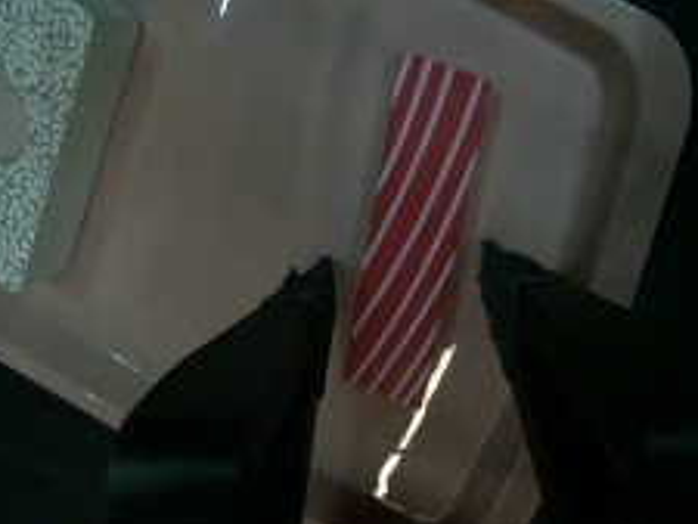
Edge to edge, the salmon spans 2.6 cm.
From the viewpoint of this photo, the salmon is 14.8 cm away.
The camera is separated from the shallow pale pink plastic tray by 14.2 cm.
